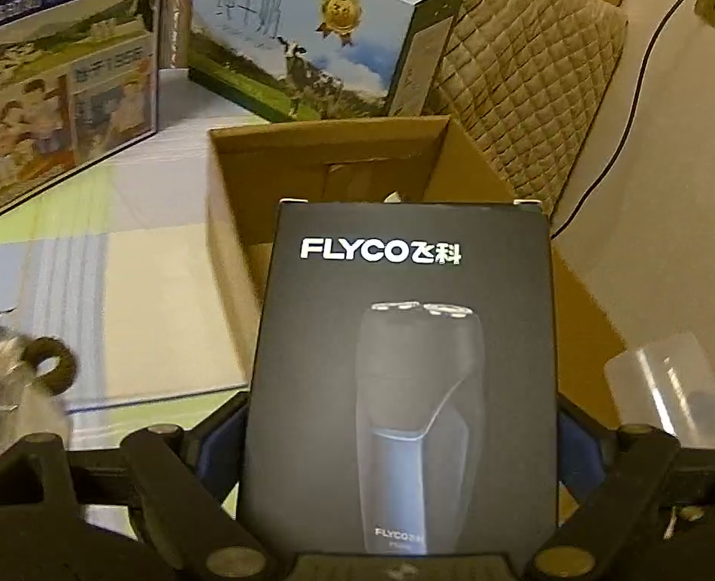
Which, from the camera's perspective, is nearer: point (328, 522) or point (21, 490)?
point (21, 490)

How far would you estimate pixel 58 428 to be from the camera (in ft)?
1.135

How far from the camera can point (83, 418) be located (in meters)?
0.372

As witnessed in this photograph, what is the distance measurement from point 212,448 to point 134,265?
0.392m

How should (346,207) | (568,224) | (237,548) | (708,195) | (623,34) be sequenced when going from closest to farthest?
(237,548)
(346,207)
(708,195)
(623,34)
(568,224)

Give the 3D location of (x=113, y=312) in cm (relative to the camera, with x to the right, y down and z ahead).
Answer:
(-20.3, 1.9, 43.5)

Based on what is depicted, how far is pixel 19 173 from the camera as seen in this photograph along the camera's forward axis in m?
0.456

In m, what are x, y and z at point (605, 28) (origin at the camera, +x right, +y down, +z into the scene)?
(0.389, -0.416, 0.759)

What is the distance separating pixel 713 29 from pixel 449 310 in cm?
79.8

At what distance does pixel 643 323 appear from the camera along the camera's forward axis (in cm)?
86.9

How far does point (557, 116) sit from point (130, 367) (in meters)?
0.757

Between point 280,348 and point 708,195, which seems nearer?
point 280,348

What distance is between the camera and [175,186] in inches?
21.19

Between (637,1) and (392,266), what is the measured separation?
88.9 centimetres

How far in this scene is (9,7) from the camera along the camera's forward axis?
1.112ft

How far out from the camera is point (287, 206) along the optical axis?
15.8cm

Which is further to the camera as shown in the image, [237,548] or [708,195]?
[708,195]

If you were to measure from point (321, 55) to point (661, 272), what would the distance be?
0.638 m

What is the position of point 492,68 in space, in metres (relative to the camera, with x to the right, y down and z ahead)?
(0.190, -0.320, 0.747)

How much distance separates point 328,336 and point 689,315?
82.7 cm

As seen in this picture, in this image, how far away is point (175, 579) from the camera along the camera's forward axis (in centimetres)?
5.7

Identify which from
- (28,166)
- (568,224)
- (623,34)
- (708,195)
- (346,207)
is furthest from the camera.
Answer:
(568,224)

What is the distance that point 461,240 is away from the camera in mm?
148
